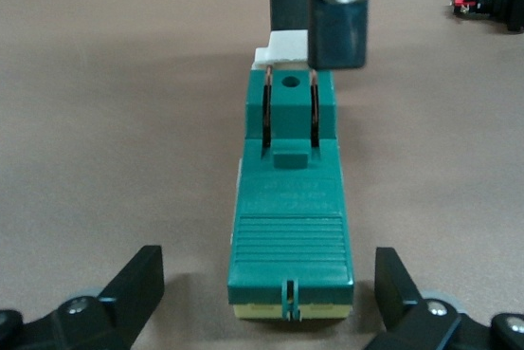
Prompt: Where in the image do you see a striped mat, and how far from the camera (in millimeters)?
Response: I can't find the striped mat in this picture.

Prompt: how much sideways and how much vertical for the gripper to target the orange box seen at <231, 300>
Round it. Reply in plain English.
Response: I'd need a view that shows the orange box, and this one doesn't.

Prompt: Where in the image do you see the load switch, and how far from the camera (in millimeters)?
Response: <289, 211>, 138 millimetres

